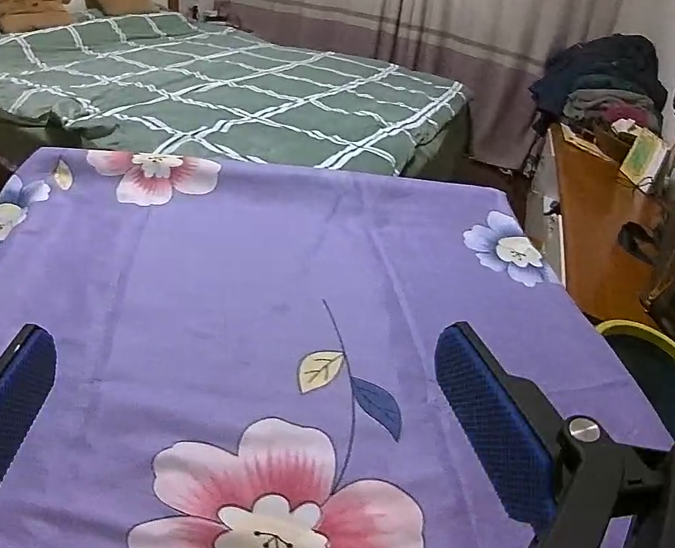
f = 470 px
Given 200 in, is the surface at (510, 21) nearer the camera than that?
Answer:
yes
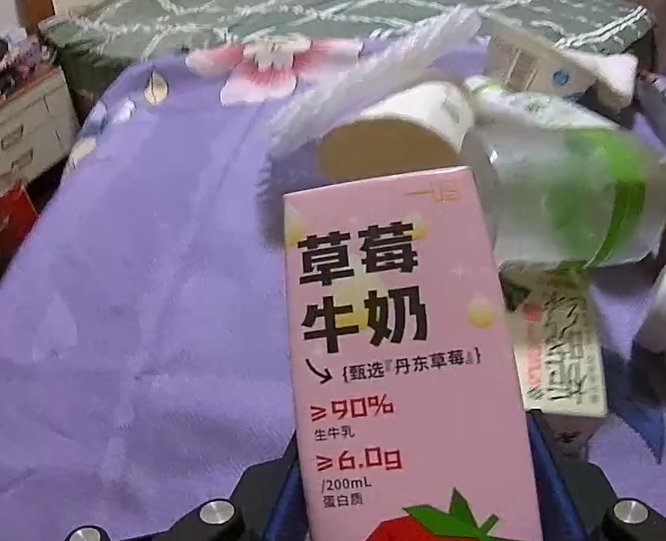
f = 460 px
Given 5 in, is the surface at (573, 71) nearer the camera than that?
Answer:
no
